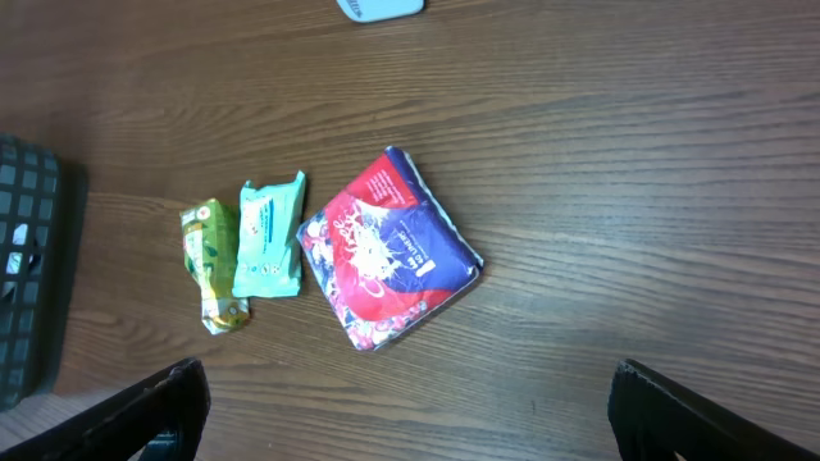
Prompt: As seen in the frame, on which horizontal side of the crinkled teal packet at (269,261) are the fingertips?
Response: right

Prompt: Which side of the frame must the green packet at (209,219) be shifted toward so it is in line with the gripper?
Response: right

